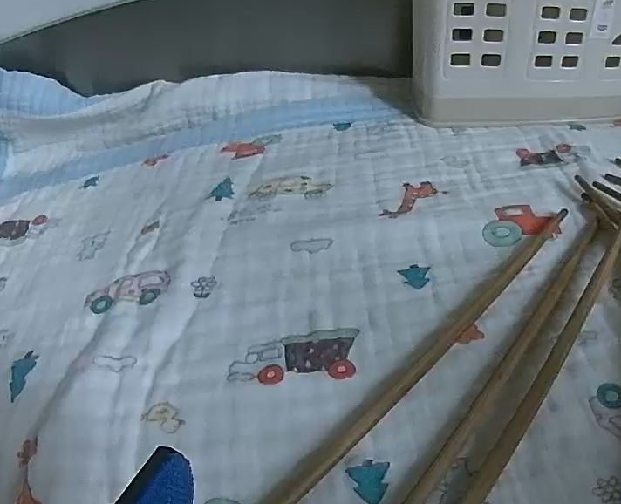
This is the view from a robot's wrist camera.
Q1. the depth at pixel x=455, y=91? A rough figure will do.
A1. 37cm

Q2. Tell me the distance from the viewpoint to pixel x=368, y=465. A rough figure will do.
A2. 19cm

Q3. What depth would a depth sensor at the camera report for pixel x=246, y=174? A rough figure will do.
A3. 36cm

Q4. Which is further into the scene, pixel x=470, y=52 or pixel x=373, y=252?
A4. pixel x=470, y=52

